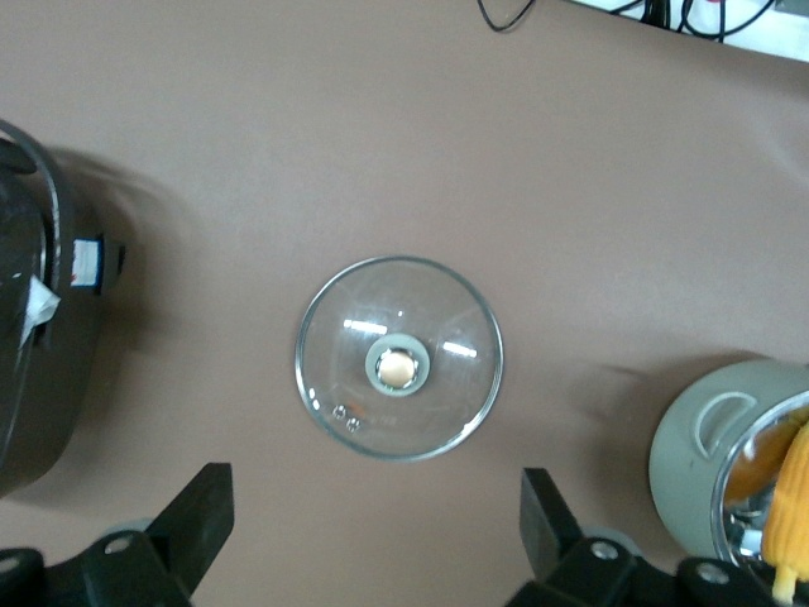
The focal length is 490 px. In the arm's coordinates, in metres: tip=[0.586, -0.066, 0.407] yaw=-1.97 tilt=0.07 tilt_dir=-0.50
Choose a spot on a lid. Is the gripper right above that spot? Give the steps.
Lid: at (400, 358)
Where the gripper would land: (397, 359)
Gap right in the image ≈ 0.003 m
Gap up in the image ≈ 0.001 m
Image right, in the arm's axes = (cos(yaw), sin(yaw)) = (cos(-1.97), sin(-1.97)) = (-0.389, -0.921)
Image up, in the arm's axes = (-sin(yaw), cos(yaw)) = (0.921, -0.389)
Move = gap right × image right + gap up × image up = 0.003 × (-0.389, -0.921) + 0.001 × (0.921, -0.389) = (0.000, -0.003) m
Goal = tip + move = (0.586, -0.066) + (0.000, -0.003) = (0.586, -0.069) m
Distance to move = √(0.000² + (-0.003)²) = 0.003 m
Lined up (within 0.02 m)? 0.003 < 0.02, so yes
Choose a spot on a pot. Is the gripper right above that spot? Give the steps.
Pot: at (708, 443)
Where the gripper would land: (397, 359)
Gap right in the image ≈ 0.301 m
Gap up in the image ≈ -0.079 m
Image right, in the arm's axes = (cos(yaw), sin(yaw)) = (cos(-1.97), sin(-1.97)) = (-0.389, -0.921)
Image up, in the arm's axes = (-sin(yaw), cos(yaw)) = (0.921, -0.389)
Move = gap right × image right + gap up × image up = 0.301 × (-0.389, -0.921) + (-0.079) × (0.921, -0.389) = (-0.190, -0.246) m
Goal = tip + move = (0.586, -0.066) + (-0.190, -0.246) = (0.396, -0.312) m
Distance to move = √((-0.190)² + (-0.246)²) = 0.311 m
Lined up (within 0.02 m)? 0.311 ≥ 0.02, so no
